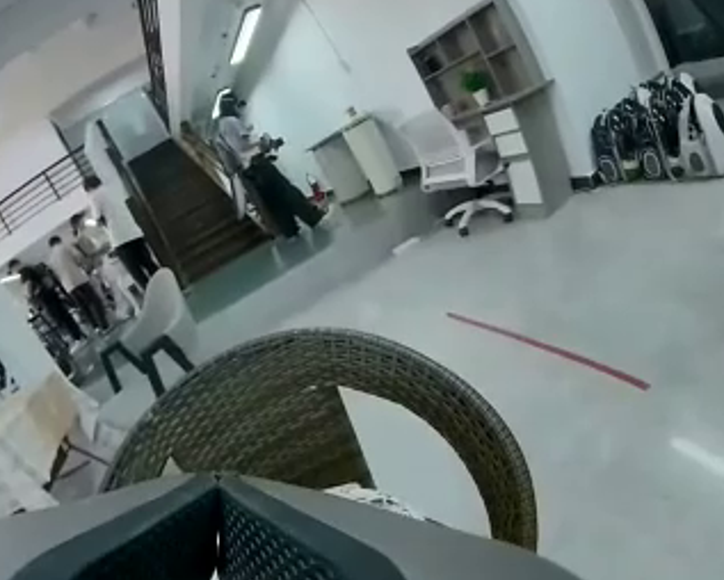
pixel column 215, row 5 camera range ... 9 ft
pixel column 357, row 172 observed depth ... 12 ft
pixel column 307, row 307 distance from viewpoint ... 8 ft
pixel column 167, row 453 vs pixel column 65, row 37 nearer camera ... pixel column 167, row 453
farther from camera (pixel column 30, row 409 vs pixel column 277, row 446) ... pixel column 30, row 409
